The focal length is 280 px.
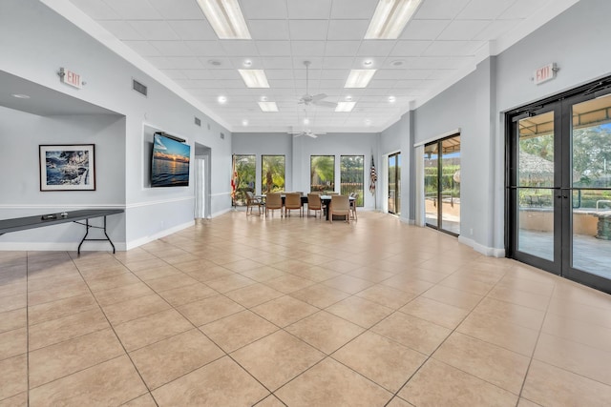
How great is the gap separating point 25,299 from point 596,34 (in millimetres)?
6991

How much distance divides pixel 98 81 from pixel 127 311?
3823 millimetres

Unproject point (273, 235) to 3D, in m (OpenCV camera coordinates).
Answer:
(-0.78, 0.79, 6.81)

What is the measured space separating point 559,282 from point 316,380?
12.1 feet

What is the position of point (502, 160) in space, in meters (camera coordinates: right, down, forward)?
(3.39, -0.74, 4.81)

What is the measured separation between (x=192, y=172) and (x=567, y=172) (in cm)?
805

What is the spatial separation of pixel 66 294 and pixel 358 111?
9.01 metres

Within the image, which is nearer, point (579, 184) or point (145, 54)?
point (579, 184)

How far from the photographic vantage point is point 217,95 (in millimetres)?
7852

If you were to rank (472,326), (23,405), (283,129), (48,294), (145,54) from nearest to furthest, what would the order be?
1. (23,405)
2. (472,326)
3. (48,294)
4. (145,54)
5. (283,129)

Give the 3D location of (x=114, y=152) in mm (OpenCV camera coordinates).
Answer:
(-3514, -946, 5137)

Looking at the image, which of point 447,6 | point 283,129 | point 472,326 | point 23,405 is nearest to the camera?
point 23,405

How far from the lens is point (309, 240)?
6258 millimetres

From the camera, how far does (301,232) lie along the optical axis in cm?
739

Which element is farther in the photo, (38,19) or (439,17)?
(439,17)

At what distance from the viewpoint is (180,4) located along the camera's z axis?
3.88 m

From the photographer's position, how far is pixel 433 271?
4035mm

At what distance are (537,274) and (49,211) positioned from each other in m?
8.12

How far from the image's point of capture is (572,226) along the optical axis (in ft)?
12.1

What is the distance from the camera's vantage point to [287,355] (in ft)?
6.60

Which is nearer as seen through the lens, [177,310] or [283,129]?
[177,310]

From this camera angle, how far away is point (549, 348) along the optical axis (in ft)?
6.91

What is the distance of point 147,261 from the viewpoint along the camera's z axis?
14.7ft
